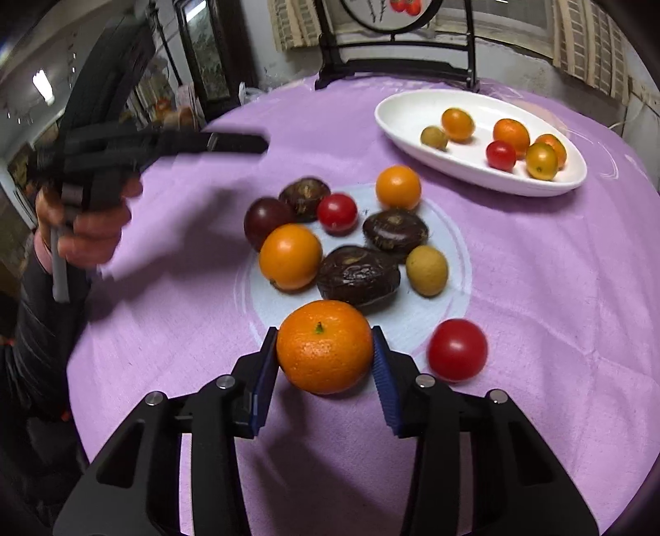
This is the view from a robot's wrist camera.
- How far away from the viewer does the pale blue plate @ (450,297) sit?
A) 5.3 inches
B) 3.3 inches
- A)
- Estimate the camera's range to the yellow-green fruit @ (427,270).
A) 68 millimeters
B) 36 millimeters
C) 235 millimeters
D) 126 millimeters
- D)
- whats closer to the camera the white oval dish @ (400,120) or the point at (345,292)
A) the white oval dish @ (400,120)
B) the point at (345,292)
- B)
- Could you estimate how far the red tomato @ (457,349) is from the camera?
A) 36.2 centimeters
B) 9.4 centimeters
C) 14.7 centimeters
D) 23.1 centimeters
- B)
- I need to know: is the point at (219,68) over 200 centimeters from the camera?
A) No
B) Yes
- A)
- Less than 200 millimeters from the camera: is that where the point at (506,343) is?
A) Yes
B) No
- A)
